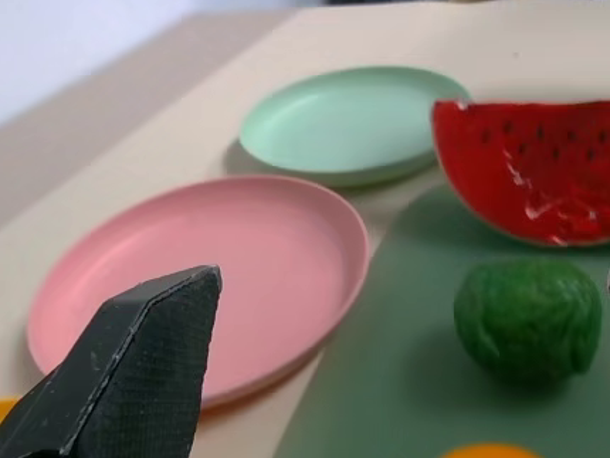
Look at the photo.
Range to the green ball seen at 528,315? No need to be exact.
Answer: Maybe 0.22 metres.
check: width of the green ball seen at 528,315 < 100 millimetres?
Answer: Yes
